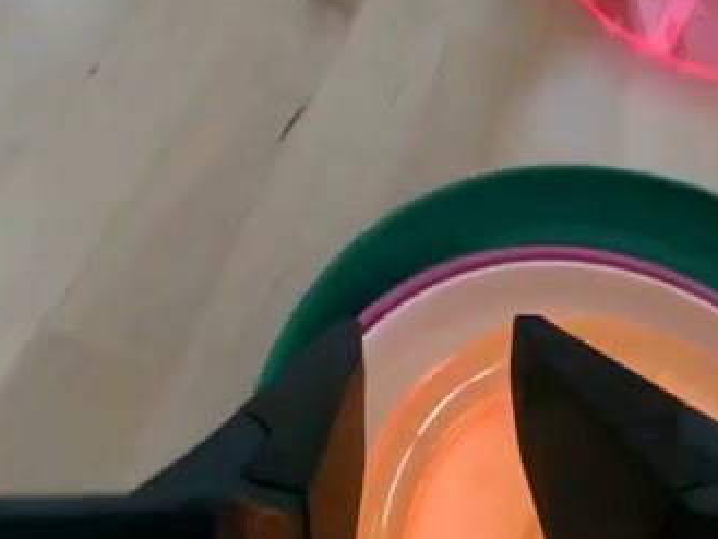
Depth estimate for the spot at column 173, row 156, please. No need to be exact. That's 28 centimetres.
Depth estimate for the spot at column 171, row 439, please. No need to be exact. That's 22 centimetres.
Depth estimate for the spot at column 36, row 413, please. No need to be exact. That's 22 centimetres.
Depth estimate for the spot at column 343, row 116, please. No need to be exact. That's 30 centimetres.
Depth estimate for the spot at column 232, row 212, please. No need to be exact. That's 27 centimetres.
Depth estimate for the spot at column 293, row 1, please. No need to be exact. That's 34 centimetres.
